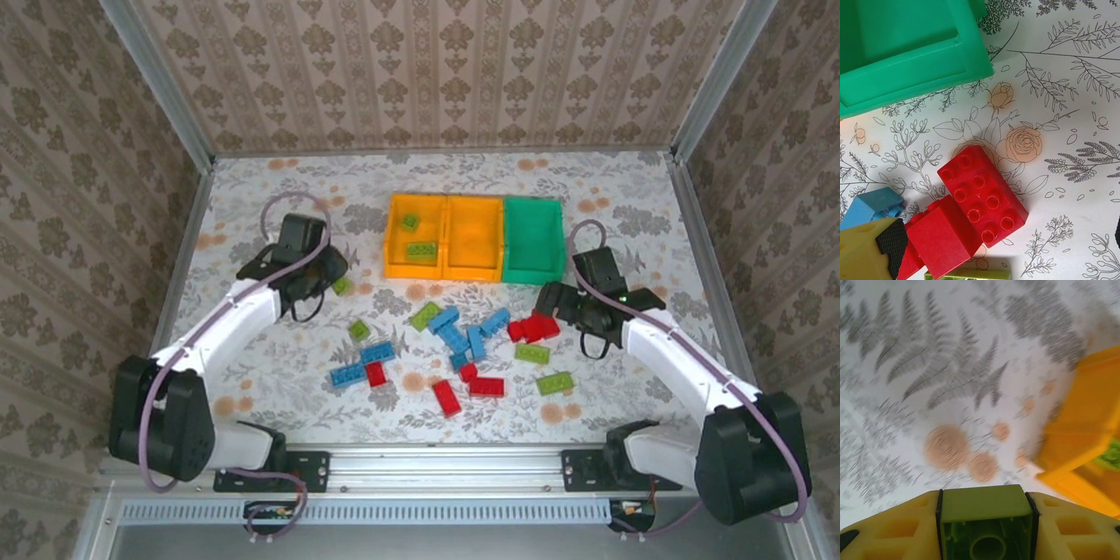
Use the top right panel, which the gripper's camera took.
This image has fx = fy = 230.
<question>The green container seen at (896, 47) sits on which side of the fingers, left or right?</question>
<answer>left</answer>
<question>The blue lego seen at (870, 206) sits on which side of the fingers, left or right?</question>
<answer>left</answer>
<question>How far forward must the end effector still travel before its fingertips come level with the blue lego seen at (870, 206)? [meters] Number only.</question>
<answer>0.054</answer>
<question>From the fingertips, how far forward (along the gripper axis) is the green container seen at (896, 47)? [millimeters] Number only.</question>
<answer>130</answer>
